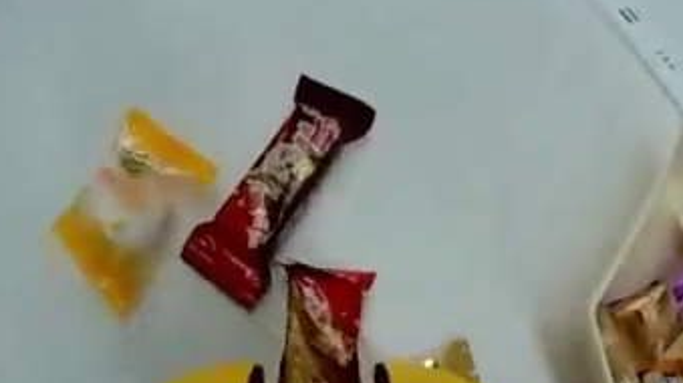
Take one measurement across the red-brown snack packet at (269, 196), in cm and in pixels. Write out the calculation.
True size ≈ 9.4 cm
Endpoints: (214, 283), (337, 91)
Apparent size = sqrt((337 - 214)^2 + (283 - 91)^2) = 228 px
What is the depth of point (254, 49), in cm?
21.4
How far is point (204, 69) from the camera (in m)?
0.209
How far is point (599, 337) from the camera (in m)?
0.112
